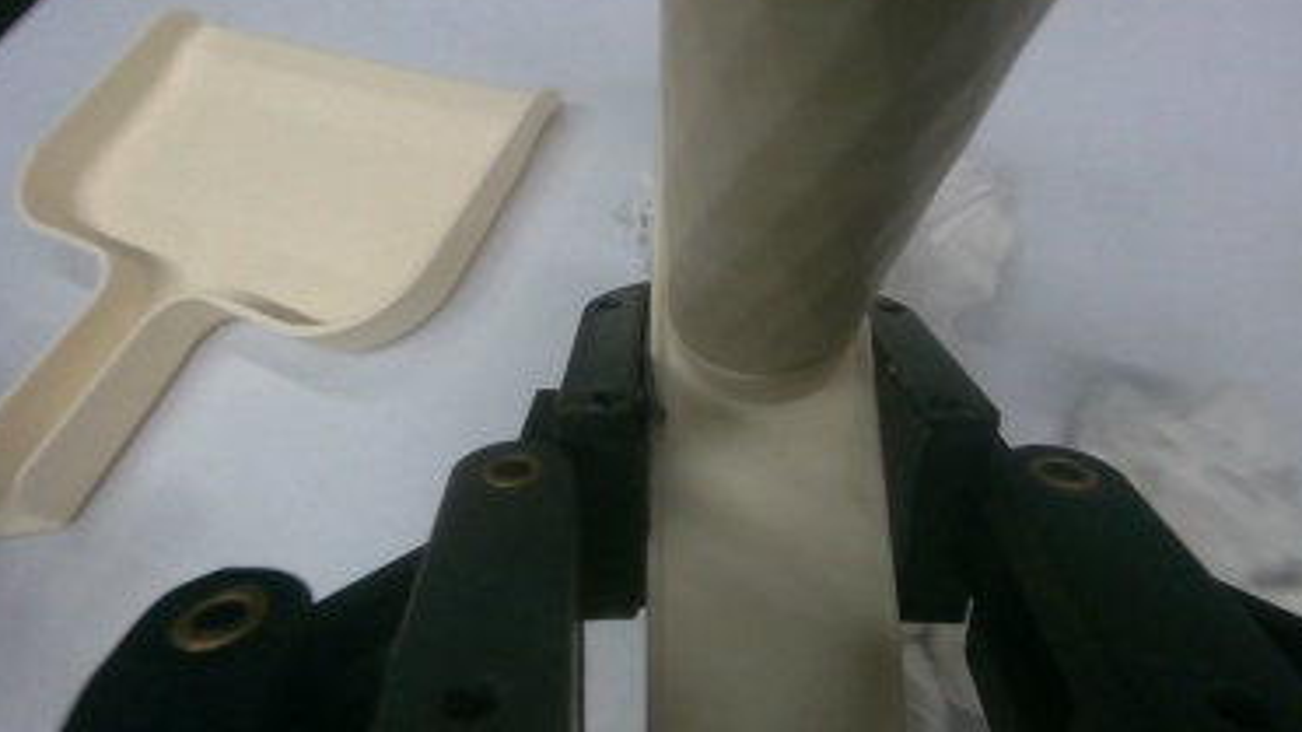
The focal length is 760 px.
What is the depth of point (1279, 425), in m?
0.162
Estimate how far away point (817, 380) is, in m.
0.087
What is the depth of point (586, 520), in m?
0.082
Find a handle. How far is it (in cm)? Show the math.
Pixel: (12, 485)
Opposite edges: (26, 377), (116, 449)
Apparent size = sqrt((116 - 26)^2 + (449 - 377)^2) = 115 px
Physical size ≈ 3.2 cm
Depth = focal length * physical size / apparent size = 760 * 3.2 / 115 = 21.1 cm
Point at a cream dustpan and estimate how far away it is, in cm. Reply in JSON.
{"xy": [274, 180], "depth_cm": 25.4}
